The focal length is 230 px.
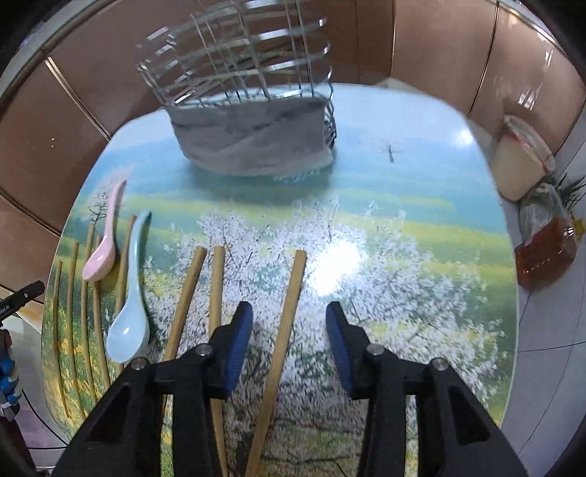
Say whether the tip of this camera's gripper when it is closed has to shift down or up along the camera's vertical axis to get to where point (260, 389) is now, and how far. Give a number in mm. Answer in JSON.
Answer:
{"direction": "down", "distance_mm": 56}

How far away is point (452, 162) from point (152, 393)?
0.898ft

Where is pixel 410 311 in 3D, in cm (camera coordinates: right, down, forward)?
(7.9, 4.2, 12.9)

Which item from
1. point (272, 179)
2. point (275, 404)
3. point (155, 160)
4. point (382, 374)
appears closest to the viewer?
point (382, 374)

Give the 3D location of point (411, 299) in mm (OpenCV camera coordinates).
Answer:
(81, 35, 132)

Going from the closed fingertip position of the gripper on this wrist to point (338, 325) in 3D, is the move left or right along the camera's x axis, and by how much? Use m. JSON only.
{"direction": "right", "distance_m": 0.022}

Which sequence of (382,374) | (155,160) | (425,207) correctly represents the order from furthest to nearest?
(155,160) → (425,207) → (382,374)

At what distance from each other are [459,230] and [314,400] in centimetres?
16.5

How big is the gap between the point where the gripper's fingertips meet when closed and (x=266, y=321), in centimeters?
2.5

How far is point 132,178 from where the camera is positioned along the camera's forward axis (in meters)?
0.23

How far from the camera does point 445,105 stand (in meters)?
0.20

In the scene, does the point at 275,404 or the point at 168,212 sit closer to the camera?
the point at 275,404

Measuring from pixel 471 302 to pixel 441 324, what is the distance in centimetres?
3.2

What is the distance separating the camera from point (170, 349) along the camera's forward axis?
13.9 cm

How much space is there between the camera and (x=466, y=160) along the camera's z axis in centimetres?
16.6

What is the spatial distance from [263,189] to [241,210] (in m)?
0.03

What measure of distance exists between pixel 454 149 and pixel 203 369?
0.27 metres

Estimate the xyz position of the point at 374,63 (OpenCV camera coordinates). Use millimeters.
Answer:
(374, -809, 691)

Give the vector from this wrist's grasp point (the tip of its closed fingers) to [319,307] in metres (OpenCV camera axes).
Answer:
(0.018, 0.002, 0.011)

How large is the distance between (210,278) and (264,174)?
0.09 m

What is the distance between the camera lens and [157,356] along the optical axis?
0.465ft

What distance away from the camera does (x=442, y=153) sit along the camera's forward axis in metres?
0.17

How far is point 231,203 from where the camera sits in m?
0.18

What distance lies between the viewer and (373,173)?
6.83 inches

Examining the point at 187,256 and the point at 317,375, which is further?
the point at 187,256

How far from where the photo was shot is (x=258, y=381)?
0.418ft
